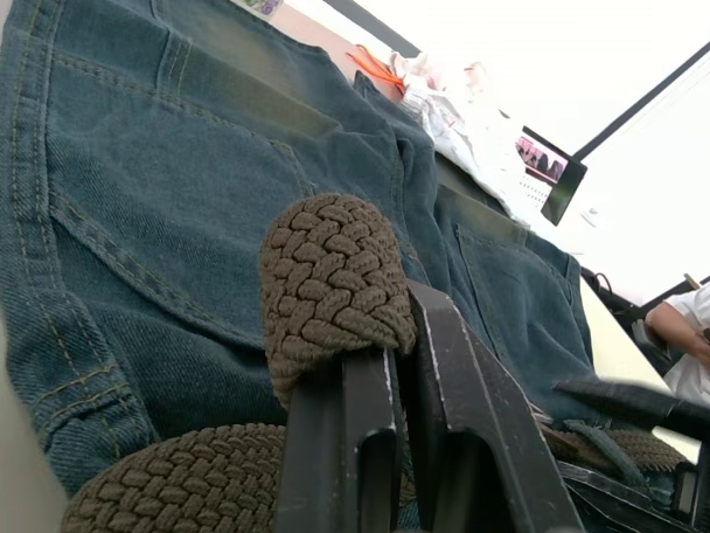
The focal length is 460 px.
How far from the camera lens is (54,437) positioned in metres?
0.112

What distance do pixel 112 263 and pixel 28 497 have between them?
76mm

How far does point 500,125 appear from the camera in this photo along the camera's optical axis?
597 mm

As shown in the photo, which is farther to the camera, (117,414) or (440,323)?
(117,414)

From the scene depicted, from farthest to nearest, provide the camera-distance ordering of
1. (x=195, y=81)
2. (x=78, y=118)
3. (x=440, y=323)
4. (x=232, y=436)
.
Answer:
(x=195, y=81) → (x=78, y=118) → (x=232, y=436) → (x=440, y=323)

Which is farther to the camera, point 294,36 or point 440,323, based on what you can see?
point 294,36

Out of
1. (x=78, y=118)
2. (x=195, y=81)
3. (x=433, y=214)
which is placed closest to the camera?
(x=78, y=118)

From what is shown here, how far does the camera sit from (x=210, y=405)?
146 millimetres

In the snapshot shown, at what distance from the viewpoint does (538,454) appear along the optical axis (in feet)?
0.194

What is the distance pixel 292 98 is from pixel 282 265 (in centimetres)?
28.6

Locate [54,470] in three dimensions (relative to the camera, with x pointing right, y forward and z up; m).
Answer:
(-0.072, 0.109, -0.049)

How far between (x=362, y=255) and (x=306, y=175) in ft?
0.702

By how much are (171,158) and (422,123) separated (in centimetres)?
33.4

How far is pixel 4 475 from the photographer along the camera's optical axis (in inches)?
4.15

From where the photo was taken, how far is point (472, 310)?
12.93 inches

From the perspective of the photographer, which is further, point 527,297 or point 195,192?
point 527,297

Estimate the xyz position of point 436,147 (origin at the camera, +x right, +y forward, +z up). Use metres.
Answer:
(0.086, 0.489, 0.126)

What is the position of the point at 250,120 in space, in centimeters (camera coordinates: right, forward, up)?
(-6.4, 28.2, 9.0)

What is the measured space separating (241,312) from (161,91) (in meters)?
0.146

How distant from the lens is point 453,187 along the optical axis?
47.3 cm

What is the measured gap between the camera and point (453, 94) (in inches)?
21.44

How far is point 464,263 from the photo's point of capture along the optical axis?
0.373m

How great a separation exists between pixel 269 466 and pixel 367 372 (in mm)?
55
